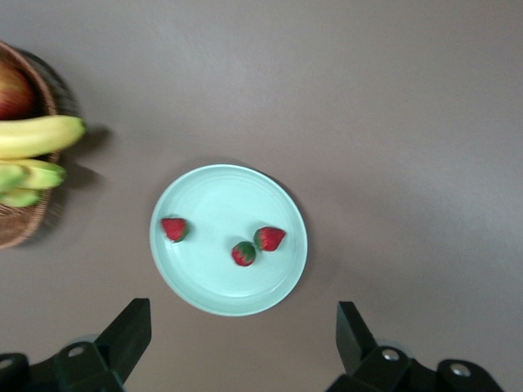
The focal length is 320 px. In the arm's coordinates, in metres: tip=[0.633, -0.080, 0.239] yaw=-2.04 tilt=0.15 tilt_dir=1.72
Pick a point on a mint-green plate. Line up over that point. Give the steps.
Mint-green plate: at (205, 289)
Where the gripper would land: (279, 215)
Error right in the image ~ -0.103 m
Error up in the image ~ -0.104 m
Image right, in the arm's axes = (cos(yaw), sin(yaw)) = (cos(-2.04), sin(-2.04)) = (-0.452, -0.892)
Image up, in the arm's axes = (-sin(yaw), cos(yaw)) = (0.892, -0.452)
Move = error right * image right + error up * image up = -0.103 * (-0.452, -0.892) + (-0.104) * (0.892, -0.452) = (-0.046, 0.139) m
Target = tip + move = (0.633, -0.080) + (-0.046, 0.139) = (0.587, 0.059) m
Distance to move = sqrt((-0.046)**2 + 0.139**2) = 0.146 m
Already lined up (within 0.02 m)? 0.146 >= 0.02, so no
